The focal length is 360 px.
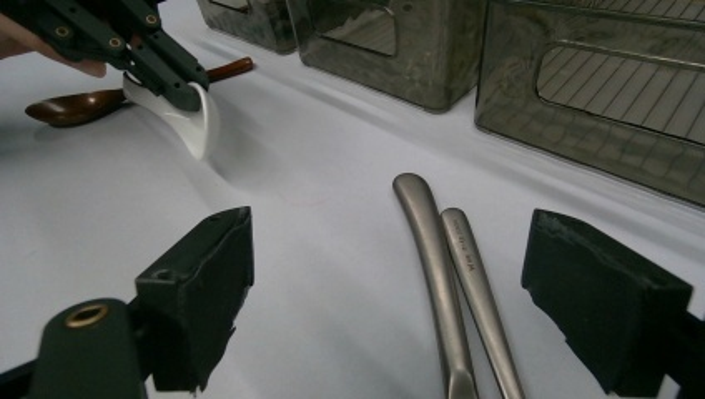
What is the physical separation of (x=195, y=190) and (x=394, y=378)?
0.16 metres

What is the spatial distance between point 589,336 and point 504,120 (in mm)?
155

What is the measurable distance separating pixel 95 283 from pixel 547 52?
0.25m

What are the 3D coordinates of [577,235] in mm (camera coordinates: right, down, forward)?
(48, 8, 76)

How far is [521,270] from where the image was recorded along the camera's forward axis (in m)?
0.15

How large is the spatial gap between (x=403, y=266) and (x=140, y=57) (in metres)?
0.17

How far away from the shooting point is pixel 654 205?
0.17m

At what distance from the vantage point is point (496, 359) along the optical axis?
128mm

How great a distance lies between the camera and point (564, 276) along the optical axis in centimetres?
8.0

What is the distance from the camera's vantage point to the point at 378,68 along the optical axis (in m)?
0.25

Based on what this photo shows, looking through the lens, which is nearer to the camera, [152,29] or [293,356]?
[293,356]

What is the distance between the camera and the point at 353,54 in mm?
258

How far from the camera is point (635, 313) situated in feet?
0.20

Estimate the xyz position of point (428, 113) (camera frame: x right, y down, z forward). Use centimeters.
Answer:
(5.0, -5.7, 23.9)

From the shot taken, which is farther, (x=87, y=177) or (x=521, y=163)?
(x=87, y=177)

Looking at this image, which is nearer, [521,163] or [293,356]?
[293,356]

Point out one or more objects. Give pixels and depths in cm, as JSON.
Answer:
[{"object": "brown wooden spoon", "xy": [70, 105], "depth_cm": 29.2}]

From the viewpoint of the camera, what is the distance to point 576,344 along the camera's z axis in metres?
0.08
